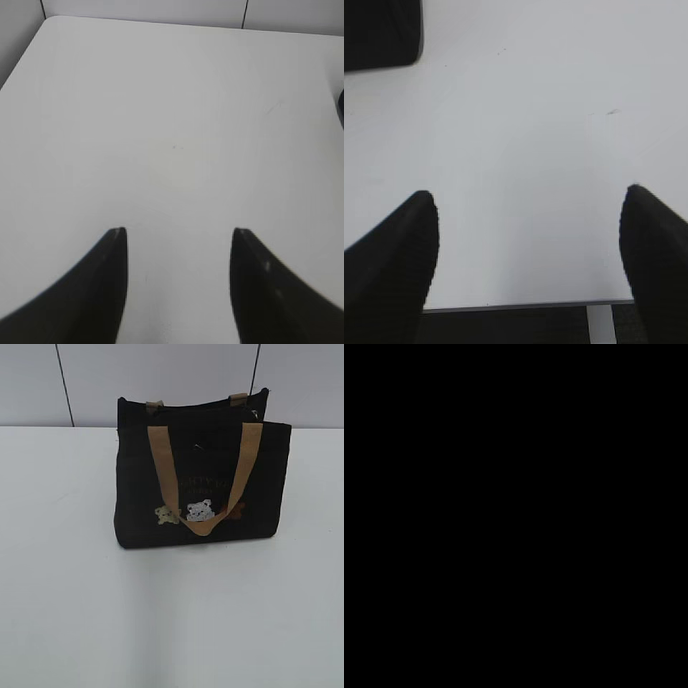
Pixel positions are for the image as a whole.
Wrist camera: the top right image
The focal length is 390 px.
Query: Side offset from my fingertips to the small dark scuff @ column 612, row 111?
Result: 8.9 centimetres right
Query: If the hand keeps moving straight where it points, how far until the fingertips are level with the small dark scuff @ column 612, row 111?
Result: 27.4 centimetres
